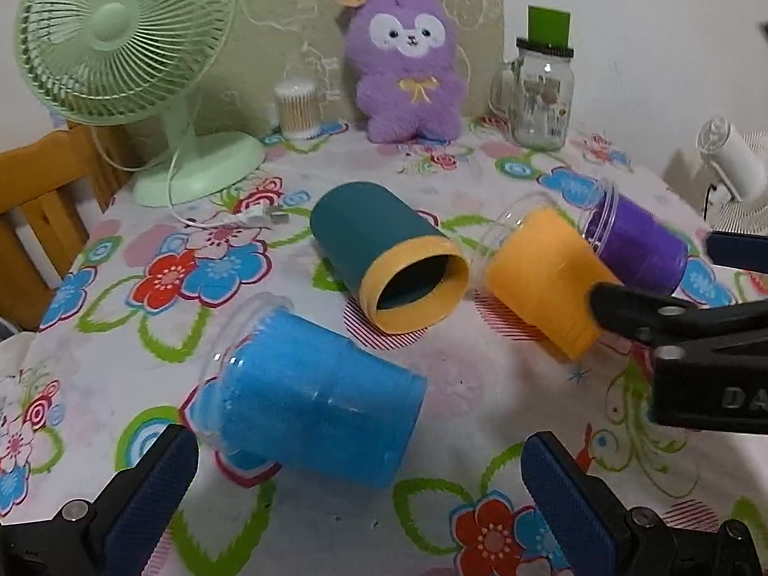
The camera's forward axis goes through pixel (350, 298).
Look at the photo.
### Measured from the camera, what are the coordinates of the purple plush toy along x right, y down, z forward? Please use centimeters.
(6.3, -29.0, 38.1)

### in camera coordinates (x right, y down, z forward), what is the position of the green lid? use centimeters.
(22.3, -33.2, 31.8)

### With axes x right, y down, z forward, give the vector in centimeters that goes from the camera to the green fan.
(-18.8, -23.2, 22.4)

